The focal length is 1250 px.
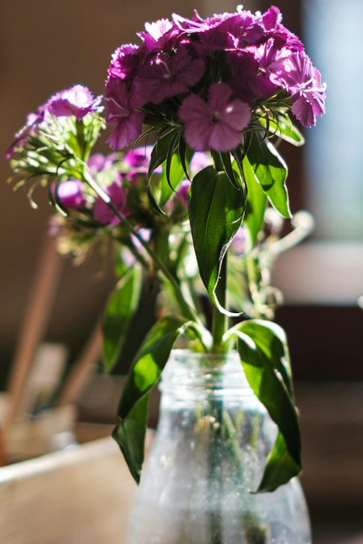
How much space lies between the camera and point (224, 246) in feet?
1.74

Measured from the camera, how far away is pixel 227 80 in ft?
1.72

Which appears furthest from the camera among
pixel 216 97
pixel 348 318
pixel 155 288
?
pixel 348 318

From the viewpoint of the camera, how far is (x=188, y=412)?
59cm

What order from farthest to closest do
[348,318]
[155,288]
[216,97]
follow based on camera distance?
[348,318]
[155,288]
[216,97]

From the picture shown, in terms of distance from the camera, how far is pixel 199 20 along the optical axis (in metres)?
0.54

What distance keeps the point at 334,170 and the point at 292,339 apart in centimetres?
36

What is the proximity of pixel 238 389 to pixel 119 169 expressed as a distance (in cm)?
12

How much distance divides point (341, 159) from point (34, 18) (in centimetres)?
52

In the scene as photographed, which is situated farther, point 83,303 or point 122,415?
point 83,303

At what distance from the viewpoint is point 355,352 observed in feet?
5.63

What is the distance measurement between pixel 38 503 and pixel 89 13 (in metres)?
1.17

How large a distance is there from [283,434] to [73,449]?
0.23 m

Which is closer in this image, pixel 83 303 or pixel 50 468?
pixel 50 468

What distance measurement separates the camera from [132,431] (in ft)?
1.84

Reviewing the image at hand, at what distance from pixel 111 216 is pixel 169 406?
95 millimetres

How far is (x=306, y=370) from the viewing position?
172 cm

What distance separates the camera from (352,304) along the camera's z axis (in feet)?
5.61

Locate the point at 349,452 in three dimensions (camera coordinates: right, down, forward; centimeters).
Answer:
(21, 23, 158)

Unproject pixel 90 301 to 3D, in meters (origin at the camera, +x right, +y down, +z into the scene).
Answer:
(-0.13, 0.04, 1.73)

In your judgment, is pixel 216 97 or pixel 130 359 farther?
pixel 130 359

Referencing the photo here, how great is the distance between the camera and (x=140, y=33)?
0.54 m

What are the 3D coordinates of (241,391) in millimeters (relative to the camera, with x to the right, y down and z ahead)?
(28, 56, 588)
